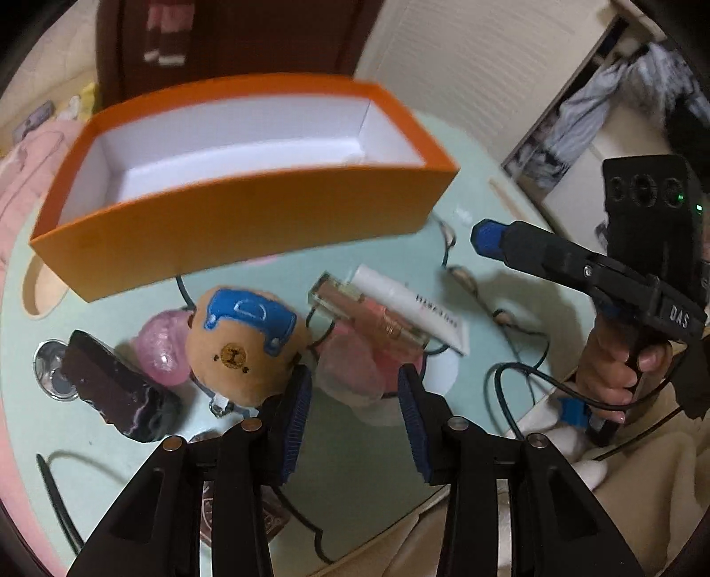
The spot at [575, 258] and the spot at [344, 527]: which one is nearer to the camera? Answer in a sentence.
Between the spot at [575, 258] and the spot at [344, 527], the lens is nearest to the spot at [575, 258].
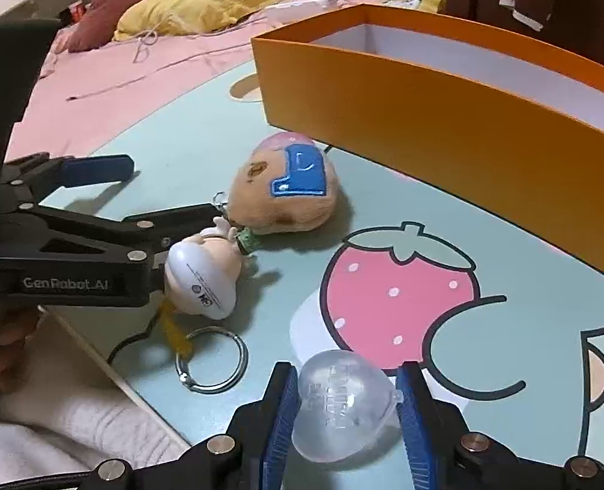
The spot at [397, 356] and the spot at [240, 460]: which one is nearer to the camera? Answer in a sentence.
Between the spot at [397, 356] and the spot at [240, 460], the lens is nearest to the spot at [240, 460].
